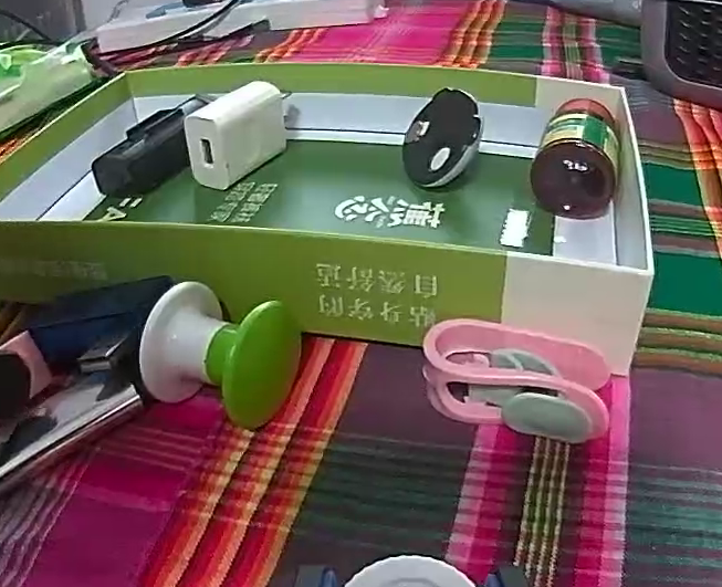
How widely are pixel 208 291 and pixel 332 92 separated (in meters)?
0.152

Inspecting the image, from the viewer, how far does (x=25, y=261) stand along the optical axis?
0.701 feet

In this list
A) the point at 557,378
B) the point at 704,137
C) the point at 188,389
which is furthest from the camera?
the point at 704,137

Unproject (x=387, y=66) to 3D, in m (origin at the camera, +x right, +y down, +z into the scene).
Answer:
(0.011, -0.102, 0.293)

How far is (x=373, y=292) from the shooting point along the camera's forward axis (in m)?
0.185

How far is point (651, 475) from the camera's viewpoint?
15.1cm

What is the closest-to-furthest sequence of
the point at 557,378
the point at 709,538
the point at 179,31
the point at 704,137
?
the point at 709,538
the point at 557,378
the point at 704,137
the point at 179,31

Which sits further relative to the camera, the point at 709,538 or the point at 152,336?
the point at 152,336

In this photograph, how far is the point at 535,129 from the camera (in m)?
0.288

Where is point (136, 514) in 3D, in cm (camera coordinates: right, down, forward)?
(-5.7, 5.3, 15.8)

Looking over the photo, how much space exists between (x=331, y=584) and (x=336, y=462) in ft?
0.189

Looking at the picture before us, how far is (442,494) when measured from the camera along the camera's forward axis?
0.154 metres

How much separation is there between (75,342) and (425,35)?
38.6 cm

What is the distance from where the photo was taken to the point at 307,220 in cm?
25.2

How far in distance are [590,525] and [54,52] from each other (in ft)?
1.406

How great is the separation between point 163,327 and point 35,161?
151 millimetres

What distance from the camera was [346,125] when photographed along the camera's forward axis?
31.1 cm

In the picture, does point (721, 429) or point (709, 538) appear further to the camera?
point (721, 429)

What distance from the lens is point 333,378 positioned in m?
0.190

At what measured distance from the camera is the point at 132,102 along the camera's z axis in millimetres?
334

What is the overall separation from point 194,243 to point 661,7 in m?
0.283

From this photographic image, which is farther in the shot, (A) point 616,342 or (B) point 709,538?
(A) point 616,342

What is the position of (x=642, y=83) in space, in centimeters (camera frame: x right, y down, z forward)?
(16.3, -13.1, 36.9)
